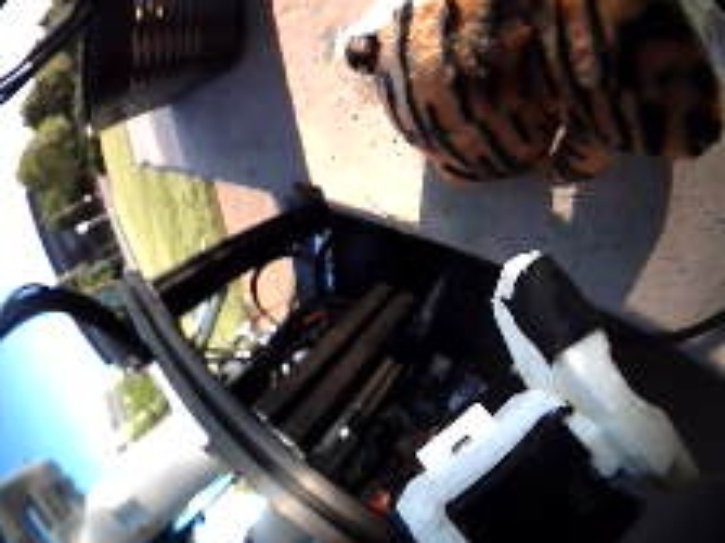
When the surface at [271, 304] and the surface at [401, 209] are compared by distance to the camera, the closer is the surface at [401, 209].
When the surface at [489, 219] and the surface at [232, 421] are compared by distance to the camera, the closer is the surface at [489, 219].
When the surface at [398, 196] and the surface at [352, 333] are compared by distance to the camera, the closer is the surface at [398, 196].
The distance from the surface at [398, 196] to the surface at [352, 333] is 126 mm.
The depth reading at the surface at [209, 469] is 191 mm.
